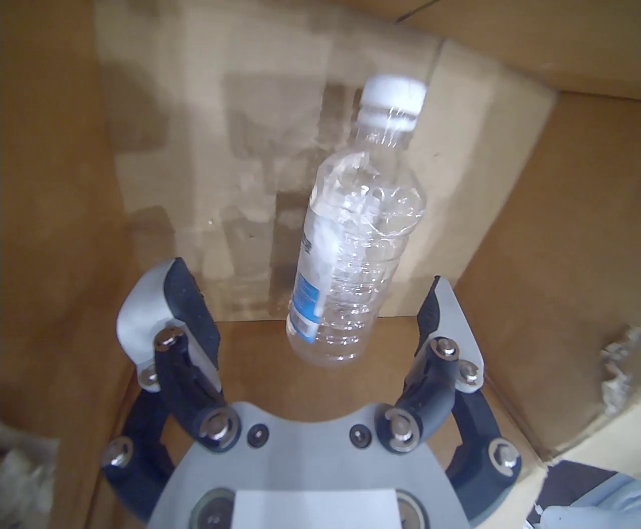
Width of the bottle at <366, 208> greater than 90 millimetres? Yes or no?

no

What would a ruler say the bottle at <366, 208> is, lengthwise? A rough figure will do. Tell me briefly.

About 171 millimetres, I think.

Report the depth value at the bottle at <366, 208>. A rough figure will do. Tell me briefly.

112 millimetres or so.

